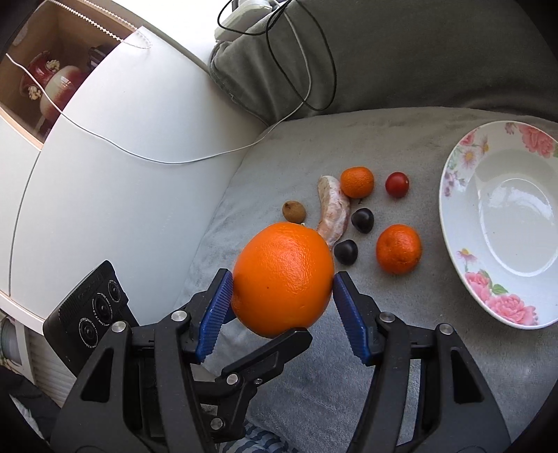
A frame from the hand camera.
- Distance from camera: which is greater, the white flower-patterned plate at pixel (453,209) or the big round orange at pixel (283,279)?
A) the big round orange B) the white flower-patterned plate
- B)
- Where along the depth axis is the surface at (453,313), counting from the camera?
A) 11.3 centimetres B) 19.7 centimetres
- A)
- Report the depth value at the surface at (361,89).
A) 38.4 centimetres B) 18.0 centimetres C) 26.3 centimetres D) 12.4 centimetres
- C)
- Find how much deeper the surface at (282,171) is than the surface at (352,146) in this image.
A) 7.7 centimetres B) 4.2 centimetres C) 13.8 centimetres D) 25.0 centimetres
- A)
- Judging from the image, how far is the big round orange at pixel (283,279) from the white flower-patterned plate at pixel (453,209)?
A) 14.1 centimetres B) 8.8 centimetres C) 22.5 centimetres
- A)
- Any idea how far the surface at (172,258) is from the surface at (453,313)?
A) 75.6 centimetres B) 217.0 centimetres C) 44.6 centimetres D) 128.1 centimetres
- C)
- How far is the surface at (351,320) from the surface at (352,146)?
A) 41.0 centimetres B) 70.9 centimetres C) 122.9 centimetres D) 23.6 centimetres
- D)
